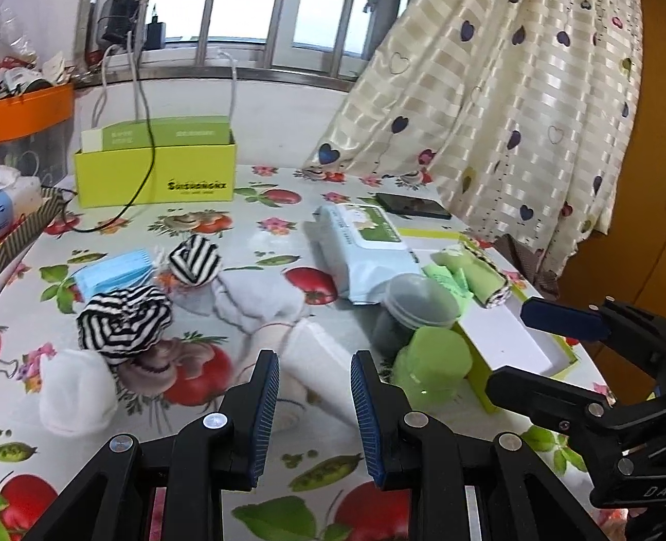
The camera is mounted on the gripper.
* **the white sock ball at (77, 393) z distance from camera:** 135mm
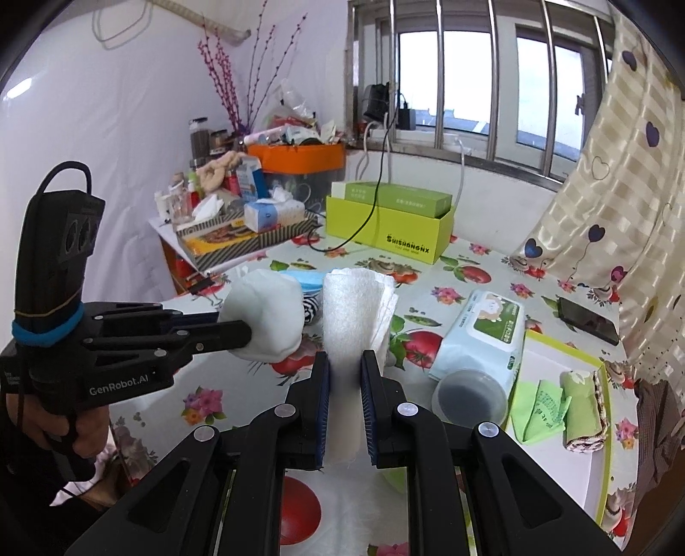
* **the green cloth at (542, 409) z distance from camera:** 199mm
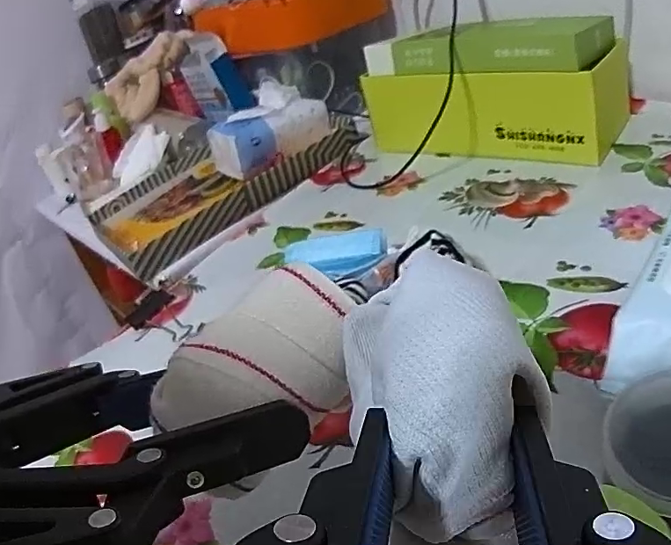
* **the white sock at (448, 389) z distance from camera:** 110mm
